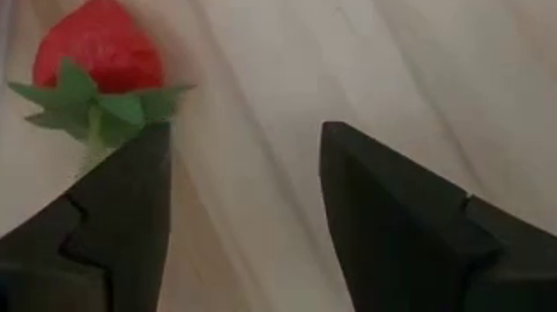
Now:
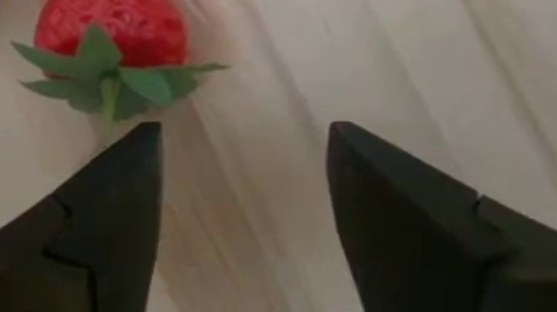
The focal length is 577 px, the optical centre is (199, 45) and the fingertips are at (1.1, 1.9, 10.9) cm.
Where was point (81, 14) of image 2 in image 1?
[71, 53]
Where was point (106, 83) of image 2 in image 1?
[92, 109]
